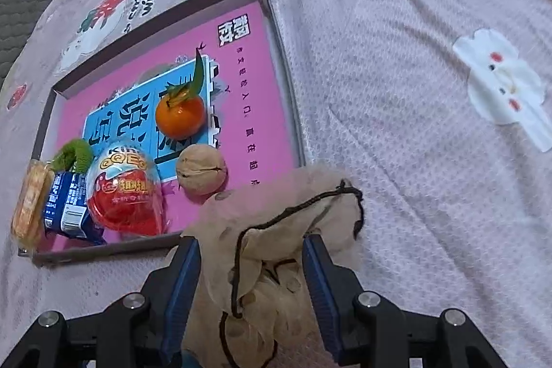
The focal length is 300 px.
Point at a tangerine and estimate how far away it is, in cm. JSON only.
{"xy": [179, 120], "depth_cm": 20.2}
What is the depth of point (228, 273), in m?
0.116
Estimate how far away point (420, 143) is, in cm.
15.3
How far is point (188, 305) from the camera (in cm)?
9.3
